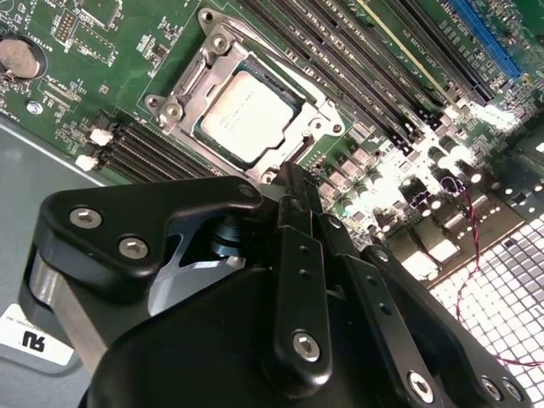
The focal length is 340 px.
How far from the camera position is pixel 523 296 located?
181 mm

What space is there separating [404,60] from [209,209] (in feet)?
0.477

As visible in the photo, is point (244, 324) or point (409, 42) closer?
point (244, 324)

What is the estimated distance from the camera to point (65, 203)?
7.4 centimetres

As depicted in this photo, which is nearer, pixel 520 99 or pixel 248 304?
pixel 248 304

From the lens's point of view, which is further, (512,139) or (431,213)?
(431,213)

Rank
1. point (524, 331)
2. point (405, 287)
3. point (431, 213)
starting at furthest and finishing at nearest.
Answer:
point (431, 213) → point (524, 331) → point (405, 287)

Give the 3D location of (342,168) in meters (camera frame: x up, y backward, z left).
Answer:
(0.021, -0.211, -0.045)

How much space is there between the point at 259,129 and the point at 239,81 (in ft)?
0.096

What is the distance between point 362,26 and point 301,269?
5.65 inches

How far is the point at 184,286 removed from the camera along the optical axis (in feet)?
0.660

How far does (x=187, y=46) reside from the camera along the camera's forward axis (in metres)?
0.179

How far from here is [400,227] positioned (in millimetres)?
244

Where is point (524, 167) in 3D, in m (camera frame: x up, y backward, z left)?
(0.022, -0.205, -0.157)

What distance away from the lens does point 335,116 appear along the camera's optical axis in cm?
19.8

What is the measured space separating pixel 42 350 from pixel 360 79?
197 mm

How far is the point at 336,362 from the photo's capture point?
7.0 centimetres

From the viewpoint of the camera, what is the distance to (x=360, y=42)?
0.576ft

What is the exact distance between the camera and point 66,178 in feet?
0.657

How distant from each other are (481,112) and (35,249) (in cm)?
22.9

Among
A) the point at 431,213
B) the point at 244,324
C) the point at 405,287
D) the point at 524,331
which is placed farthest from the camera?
the point at 431,213

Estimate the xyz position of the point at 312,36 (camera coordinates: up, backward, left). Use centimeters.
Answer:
(8.7, -17.4, -2.2)

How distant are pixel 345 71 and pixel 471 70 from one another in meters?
0.066
